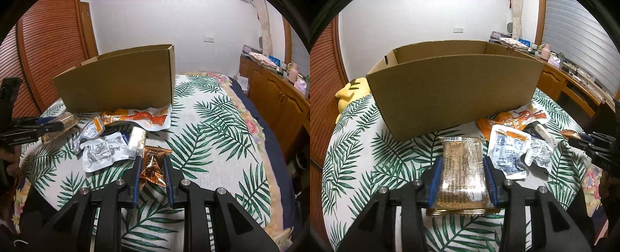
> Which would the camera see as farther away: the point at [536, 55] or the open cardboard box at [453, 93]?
The point at [536, 55] sits farther back.
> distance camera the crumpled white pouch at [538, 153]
The crumpled white pouch at [538, 153] sits about 15.9 cm away.
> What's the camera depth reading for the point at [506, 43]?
The point at [506, 43] sits about 137.4 cm away.
